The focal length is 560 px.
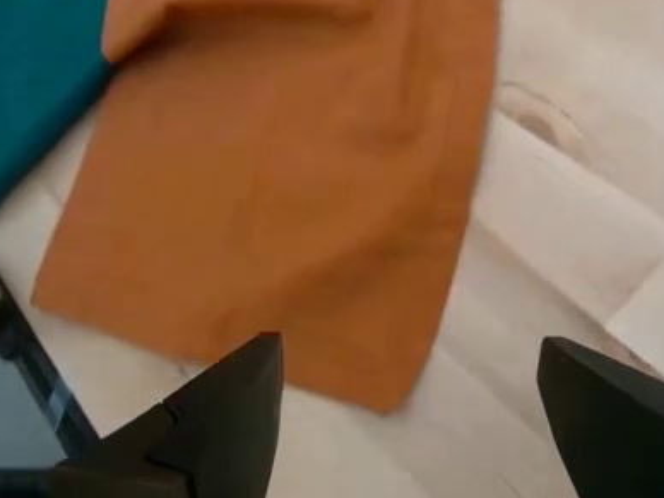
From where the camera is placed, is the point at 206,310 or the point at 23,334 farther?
the point at 23,334

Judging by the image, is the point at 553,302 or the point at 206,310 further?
the point at 206,310

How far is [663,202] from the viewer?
205 millimetres

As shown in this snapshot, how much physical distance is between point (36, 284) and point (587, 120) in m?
0.295

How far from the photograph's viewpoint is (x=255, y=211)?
0.896 feet

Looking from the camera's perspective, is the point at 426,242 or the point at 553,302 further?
the point at 426,242

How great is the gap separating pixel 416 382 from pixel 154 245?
0.508 feet

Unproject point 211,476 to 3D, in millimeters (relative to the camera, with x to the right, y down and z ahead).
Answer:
(-14, 27, 65)

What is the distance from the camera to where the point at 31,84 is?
36.0 centimetres

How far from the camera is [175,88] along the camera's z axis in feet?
1.036

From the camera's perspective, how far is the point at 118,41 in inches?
12.36

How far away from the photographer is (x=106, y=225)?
12.23 inches

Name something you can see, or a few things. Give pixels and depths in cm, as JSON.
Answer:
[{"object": "teal cloth", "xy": [33, 71], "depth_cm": 36.5}, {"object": "orange cloth", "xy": [288, 156], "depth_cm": 27.4}]

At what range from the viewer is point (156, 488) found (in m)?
0.052

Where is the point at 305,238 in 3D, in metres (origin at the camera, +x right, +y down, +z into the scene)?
(-0.012, -0.004, 0.257)

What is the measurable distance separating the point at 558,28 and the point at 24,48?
0.336 meters

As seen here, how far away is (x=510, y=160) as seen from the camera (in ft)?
0.765

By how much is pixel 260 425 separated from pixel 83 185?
0.283m
